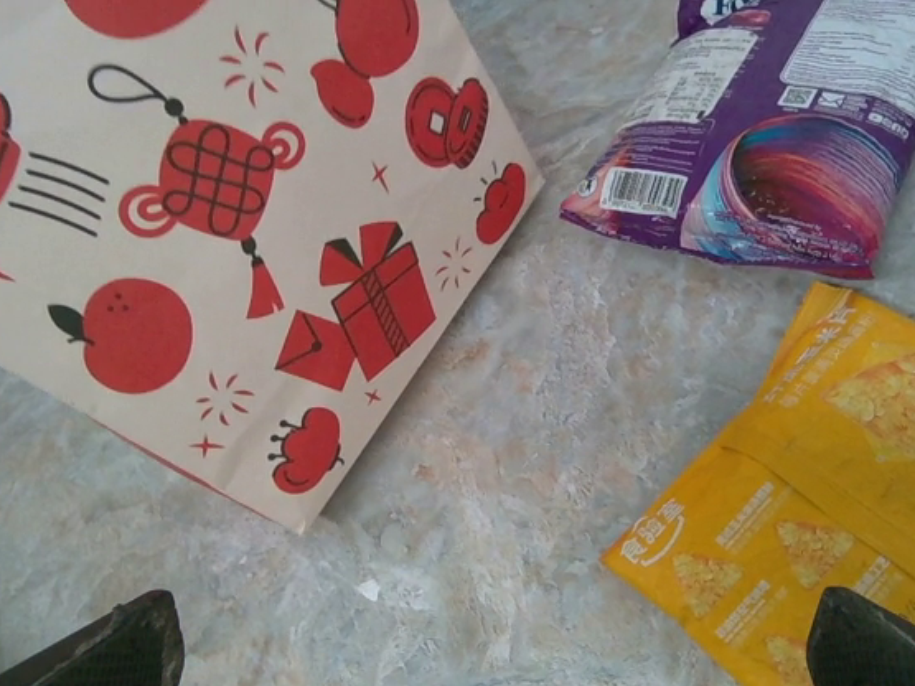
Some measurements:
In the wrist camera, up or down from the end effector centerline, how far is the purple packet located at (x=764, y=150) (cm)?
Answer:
Up by 4.7 cm.
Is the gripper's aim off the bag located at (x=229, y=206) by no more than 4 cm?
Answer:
No.
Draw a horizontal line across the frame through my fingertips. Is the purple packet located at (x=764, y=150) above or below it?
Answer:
Above.
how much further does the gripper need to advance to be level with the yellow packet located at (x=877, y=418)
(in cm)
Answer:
10.7 cm.
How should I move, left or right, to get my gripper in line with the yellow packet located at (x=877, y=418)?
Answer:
Right.
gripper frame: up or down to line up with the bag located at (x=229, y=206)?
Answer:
Up.
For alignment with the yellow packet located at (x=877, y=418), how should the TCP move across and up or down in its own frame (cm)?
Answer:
Right by 12.0 cm and down by 2.2 cm.
